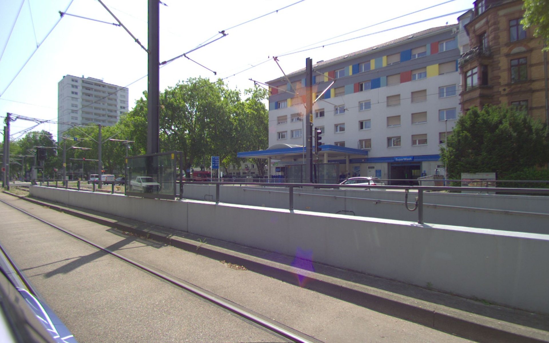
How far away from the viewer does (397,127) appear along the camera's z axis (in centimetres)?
3887

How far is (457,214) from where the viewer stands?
980 centimetres

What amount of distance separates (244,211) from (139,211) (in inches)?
308

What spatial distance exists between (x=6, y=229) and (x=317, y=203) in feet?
36.7

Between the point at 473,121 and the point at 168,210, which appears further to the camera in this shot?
the point at 473,121

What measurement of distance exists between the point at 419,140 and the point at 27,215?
1552 inches

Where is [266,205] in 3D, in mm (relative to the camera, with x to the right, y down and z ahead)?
(-204, 1885, 15664)

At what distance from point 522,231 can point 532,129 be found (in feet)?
51.1

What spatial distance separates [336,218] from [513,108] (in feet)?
56.9

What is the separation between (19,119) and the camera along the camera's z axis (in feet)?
95.5

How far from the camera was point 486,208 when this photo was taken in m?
9.28

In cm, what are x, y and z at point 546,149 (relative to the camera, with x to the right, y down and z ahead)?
(1864, -135, 1923)

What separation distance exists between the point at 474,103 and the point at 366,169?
17.7 metres

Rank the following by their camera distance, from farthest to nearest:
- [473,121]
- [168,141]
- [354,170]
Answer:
[168,141]
[354,170]
[473,121]

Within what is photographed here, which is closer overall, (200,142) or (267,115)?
(200,142)

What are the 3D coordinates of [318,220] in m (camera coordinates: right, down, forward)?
(2.13, 2.13, 12.59)

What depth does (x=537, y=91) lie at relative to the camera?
2295cm

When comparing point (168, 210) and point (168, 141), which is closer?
point (168, 210)

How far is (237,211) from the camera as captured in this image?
52.9ft

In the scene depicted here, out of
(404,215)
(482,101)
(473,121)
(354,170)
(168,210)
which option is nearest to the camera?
(168,210)

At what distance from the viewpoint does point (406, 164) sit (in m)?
38.7

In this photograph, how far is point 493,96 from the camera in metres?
24.9

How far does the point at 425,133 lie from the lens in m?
36.6
